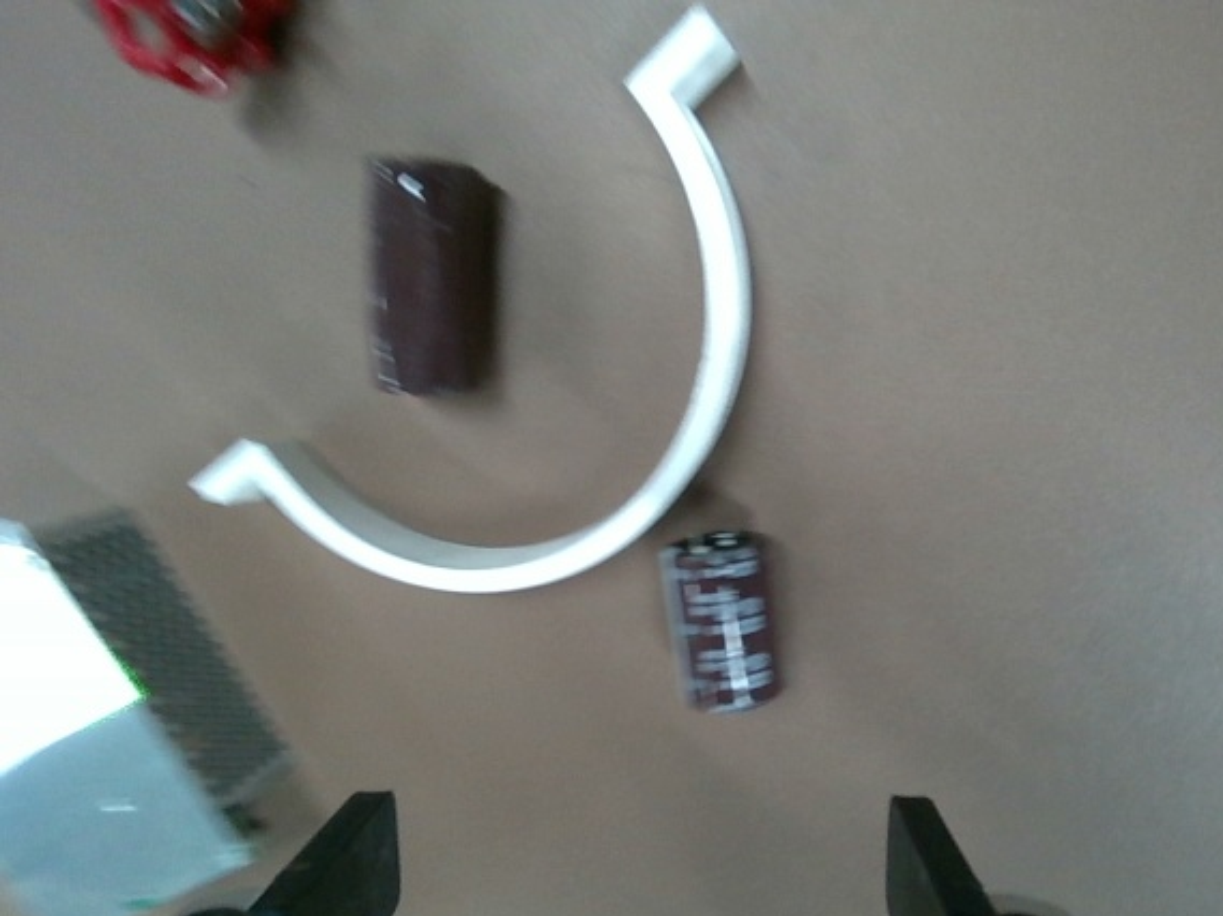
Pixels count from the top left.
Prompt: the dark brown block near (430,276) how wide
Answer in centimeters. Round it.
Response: Close to 4cm.

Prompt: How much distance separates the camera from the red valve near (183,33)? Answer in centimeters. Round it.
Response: 21cm, roughly.

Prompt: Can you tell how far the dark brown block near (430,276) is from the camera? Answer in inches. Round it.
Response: Close to 9in.

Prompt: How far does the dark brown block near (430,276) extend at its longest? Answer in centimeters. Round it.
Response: Somewhere around 6cm.

